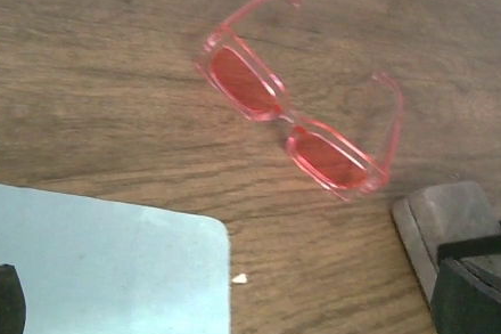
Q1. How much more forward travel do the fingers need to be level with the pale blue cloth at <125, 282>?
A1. 9.4 cm

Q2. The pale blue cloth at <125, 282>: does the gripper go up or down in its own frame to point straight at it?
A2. down

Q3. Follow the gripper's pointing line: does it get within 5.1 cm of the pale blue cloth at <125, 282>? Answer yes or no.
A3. no

